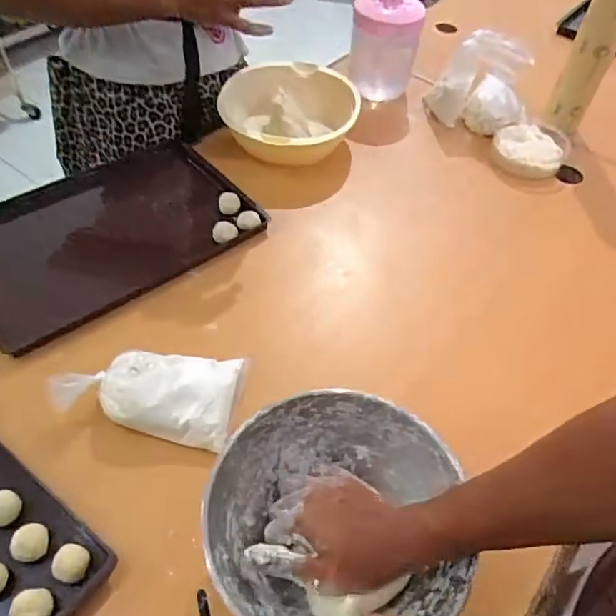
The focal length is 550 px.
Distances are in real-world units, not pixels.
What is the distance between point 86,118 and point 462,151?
609 mm

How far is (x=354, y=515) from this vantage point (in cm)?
46.1

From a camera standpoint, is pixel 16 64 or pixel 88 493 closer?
pixel 88 493

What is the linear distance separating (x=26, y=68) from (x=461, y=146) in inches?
71.50

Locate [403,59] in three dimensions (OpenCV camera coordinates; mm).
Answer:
(182, -473, 1052)

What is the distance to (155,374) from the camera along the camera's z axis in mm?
567

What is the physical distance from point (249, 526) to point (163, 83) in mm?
691

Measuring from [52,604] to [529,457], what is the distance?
1.294 ft

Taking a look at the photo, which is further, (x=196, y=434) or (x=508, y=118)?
(x=508, y=118)

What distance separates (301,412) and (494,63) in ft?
2.387

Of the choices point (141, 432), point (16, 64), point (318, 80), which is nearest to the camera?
point (141, 432)

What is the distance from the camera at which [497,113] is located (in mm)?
939

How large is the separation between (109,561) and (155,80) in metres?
0.705

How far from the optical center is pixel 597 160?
0.943m

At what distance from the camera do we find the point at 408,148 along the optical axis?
3.148 feet

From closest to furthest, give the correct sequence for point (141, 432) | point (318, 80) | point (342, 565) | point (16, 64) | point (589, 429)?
point (589, 429) < point (342, 565) < point (141, 432) < point (318, 80) < point (16, 64)

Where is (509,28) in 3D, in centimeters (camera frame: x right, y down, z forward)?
(53.9, -74.5, 147.4)

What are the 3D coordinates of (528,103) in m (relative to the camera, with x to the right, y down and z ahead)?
(0.393, -0.365, 0.985)

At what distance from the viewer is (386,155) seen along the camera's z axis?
940 millimetres

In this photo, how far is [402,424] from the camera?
0.519 m

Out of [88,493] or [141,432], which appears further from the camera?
[141,432]

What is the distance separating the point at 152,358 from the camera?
0.568 m

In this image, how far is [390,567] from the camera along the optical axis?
434 mm
